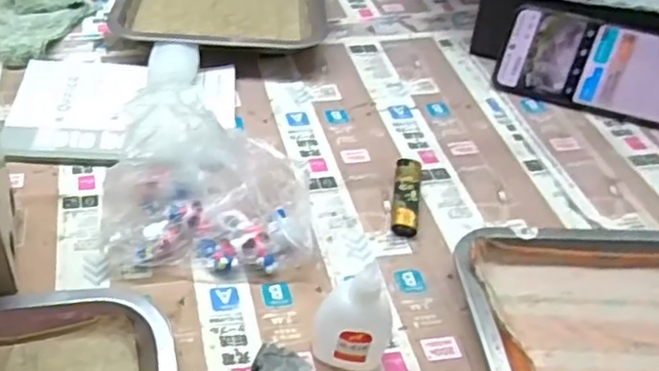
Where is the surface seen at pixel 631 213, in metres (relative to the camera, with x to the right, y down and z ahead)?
(0.224, 0.023, 0.554)

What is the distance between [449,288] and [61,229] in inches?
11.06

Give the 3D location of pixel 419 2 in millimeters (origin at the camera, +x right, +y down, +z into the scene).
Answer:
(93, -201, 762)

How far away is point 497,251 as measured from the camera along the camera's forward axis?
489mm

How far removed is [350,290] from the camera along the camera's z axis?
1.250ft

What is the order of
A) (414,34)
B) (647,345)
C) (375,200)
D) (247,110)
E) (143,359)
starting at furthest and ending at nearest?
(414,34) → (247,110) → (375,200) → (647,345) → (143,359)

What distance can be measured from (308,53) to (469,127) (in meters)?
0.170

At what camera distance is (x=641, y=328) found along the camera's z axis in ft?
1.559

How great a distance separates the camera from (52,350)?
14.87 inches

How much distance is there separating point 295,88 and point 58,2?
27.2cm

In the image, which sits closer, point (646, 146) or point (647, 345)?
point (647, 345)

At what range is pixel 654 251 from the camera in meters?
0.529

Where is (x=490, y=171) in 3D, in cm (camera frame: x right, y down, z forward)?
(12.7, -1.1, 57.2)

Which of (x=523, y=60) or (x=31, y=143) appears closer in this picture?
(x=31, y=143)

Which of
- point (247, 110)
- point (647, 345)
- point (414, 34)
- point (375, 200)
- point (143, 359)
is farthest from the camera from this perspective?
point (414, 34)

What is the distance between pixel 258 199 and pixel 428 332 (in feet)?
0.473

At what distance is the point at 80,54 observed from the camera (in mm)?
613

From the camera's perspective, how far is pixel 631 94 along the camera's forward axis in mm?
634

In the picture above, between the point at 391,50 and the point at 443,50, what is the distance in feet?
0.171

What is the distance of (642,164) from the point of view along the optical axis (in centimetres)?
59.7

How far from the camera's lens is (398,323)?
1.464 feet

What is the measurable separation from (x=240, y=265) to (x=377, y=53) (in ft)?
1.031

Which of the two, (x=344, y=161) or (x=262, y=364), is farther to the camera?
(x=344, y=161)
